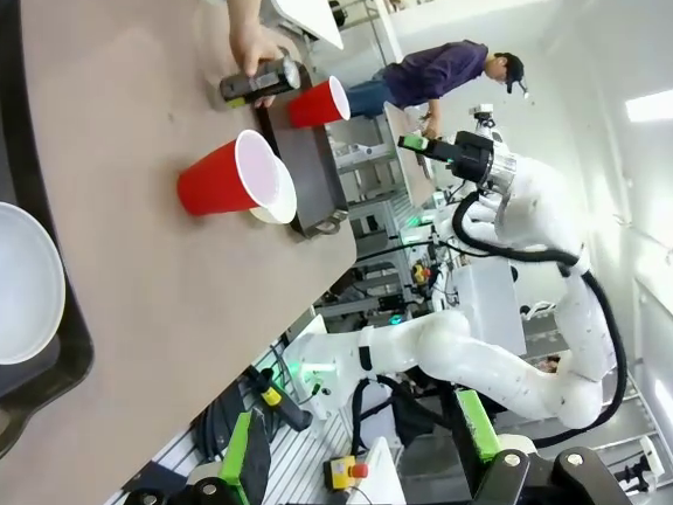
farther from lens, the spot at pixel column 515, row 459 or the spot at pixel column 85, row 0: the spot at pixel column 85, row 0
the spot at pixel column 522, row 447 depth estimate: 0.097m
straight-line distance the spot at pixel column 365, row 5 to the spot at pixel column 522, row 447: 3.118m
the spot at pixel column 74, row 490 z-depth: 0.305m
depth reading for the spot at pixel column 143, row 240: 0.496m
depth at the spot at pixel column 365, row 5: 2.642m
